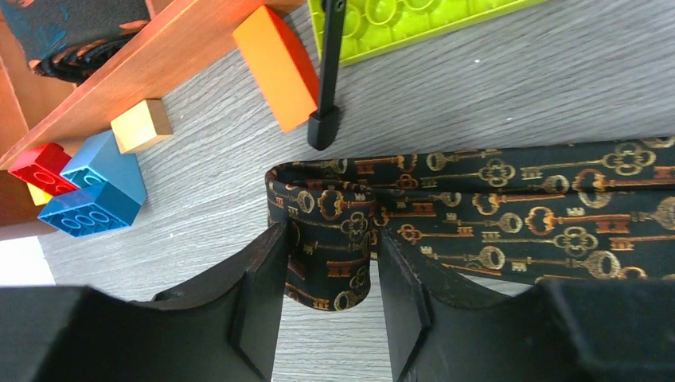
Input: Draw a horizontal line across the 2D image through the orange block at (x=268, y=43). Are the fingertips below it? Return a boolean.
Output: True
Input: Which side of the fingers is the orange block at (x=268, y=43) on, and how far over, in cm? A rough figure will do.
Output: Left by 3 centimetres
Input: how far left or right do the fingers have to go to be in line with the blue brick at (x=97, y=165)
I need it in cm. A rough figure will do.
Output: Left by 16 centimetres
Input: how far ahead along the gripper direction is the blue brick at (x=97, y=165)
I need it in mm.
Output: About 85 millimetres
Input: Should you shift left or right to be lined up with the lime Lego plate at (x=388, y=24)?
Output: Right
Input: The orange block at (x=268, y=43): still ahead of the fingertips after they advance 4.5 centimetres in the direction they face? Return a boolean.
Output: True
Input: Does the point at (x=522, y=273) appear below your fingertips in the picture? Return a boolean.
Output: True
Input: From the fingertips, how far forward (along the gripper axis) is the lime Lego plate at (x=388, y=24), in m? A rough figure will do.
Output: About 0.06 metres
